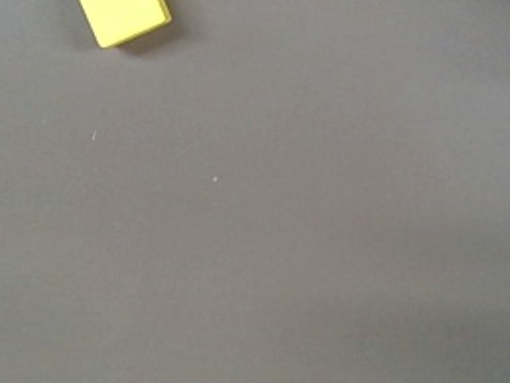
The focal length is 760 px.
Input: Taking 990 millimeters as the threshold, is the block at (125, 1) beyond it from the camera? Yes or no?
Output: No
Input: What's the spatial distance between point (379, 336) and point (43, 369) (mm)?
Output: 267 millimeters
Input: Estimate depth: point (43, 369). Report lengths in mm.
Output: 615 millimeters
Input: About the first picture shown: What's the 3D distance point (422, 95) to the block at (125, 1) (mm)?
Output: 230 millimeters
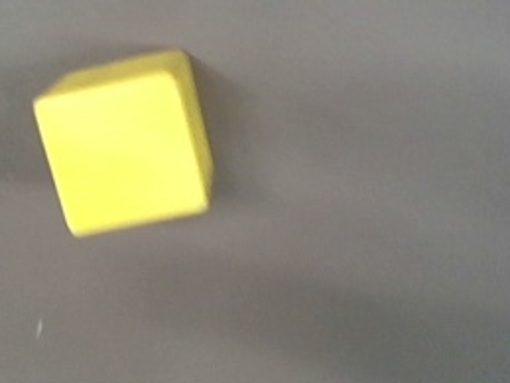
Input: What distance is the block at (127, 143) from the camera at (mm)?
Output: 253 millimeters
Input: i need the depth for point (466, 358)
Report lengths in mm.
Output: 340 millimeters
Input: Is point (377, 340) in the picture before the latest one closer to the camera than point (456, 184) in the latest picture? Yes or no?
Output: No
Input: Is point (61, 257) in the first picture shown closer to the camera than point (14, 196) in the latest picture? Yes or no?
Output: No
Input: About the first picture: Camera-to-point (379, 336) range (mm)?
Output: 611 millimeters
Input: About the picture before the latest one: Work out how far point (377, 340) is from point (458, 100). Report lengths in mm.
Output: 197 millimeters
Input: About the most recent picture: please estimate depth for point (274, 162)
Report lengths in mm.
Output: 309 millimeters
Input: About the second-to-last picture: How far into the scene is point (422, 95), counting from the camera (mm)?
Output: 571 millimeters
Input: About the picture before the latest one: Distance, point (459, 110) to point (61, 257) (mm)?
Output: 324 millimeters
